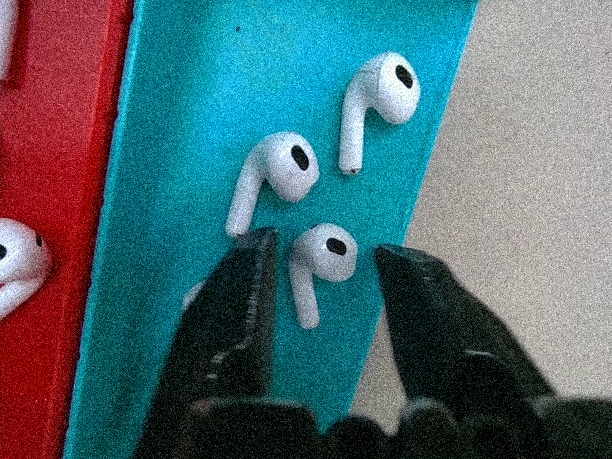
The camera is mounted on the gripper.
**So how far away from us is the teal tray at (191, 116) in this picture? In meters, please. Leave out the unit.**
0.101

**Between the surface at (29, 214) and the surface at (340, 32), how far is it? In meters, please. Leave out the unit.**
0.096

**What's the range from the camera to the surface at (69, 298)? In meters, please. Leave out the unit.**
0.085

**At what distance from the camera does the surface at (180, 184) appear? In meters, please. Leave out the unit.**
0.102

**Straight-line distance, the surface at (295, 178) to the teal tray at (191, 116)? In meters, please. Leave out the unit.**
0.034

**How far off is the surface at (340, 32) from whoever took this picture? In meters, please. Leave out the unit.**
0.106

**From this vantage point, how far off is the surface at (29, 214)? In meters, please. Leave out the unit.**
0.091

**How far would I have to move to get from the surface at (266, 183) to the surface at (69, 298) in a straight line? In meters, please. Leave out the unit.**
0.056

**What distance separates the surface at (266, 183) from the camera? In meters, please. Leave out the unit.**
0.105

